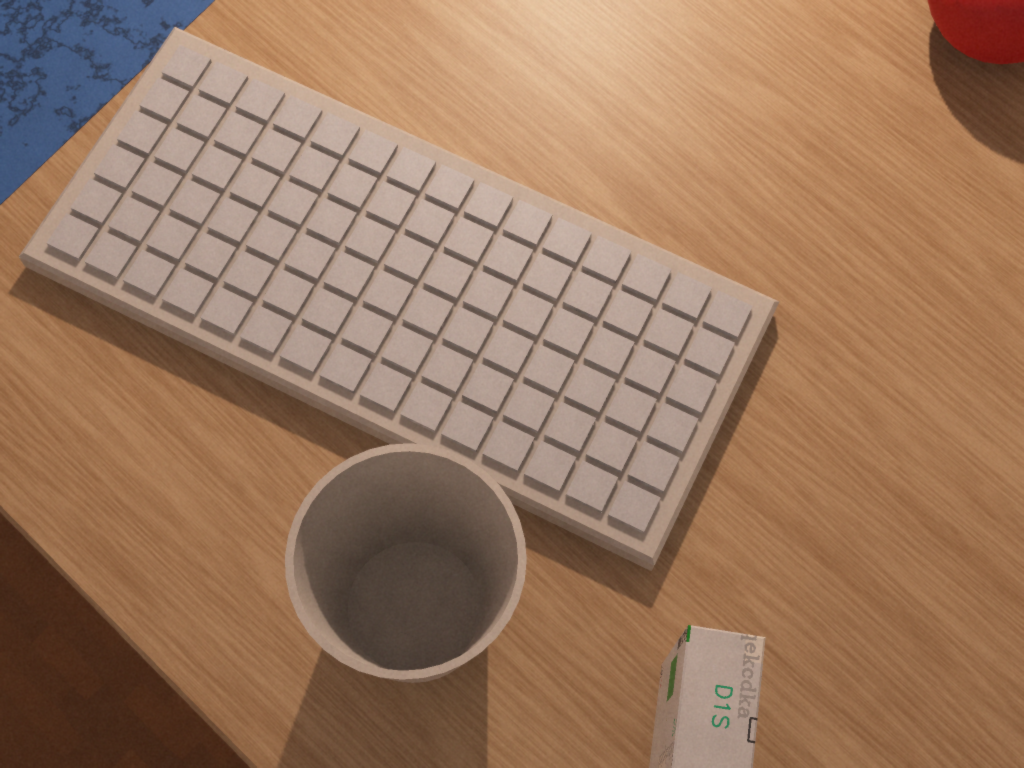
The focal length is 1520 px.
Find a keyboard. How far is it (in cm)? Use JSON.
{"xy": [407, 291], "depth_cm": 64.6}
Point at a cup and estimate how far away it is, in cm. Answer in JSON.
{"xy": [405, 561], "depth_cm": 61.9}
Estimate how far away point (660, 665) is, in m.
0.610
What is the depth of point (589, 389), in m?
0.633
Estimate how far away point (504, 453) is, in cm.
62.2
